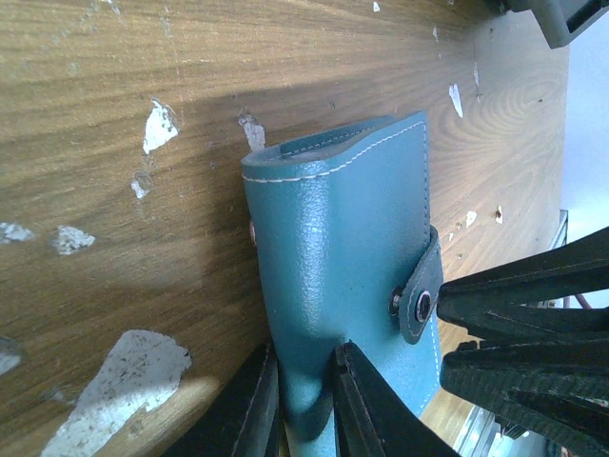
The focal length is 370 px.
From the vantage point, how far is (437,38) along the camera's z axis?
16.0cm

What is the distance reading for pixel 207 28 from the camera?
0.249ft

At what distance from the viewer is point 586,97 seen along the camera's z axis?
0.49 meters

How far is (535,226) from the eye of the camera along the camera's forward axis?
38.8 cm

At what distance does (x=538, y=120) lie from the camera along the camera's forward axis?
349 mm

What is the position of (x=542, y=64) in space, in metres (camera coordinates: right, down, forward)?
(0.221, -0.155, 0.340)

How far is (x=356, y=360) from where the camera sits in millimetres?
80

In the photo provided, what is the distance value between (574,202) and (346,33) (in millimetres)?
593

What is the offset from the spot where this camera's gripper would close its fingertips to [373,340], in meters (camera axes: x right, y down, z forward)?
(0.019, -0.004, 0.008)

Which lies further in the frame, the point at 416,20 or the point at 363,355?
the point at 416,20

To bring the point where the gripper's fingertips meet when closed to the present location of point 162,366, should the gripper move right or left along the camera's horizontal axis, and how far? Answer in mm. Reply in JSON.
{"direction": "left", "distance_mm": 29}

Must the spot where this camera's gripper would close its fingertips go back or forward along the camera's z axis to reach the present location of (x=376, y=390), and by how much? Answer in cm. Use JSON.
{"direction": "back", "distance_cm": 2.9}

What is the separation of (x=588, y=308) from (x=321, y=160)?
116mm

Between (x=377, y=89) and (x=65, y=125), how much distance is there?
9.9 cm

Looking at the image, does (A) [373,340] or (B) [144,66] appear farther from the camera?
(A) [373,340]

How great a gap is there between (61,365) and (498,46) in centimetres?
27.1

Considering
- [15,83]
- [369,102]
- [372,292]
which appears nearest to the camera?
[15,83]

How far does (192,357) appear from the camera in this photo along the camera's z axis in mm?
80

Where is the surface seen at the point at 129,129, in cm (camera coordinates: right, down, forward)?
(-3.1, -1.8, 6.6)

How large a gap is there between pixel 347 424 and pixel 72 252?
0.06 meters

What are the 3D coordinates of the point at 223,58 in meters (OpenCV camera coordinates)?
(-0.017, -0.037, 0.079)

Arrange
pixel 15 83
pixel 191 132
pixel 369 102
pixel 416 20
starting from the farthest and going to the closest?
pixel 416 20, pixel 369 102, pixel 191 132, pixel 15 83

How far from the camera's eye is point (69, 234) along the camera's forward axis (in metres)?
0.06

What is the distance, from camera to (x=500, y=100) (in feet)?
0.80

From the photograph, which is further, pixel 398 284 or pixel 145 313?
pixel 398 284

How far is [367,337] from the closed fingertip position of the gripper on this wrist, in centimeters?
1.8

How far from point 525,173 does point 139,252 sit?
0.35m
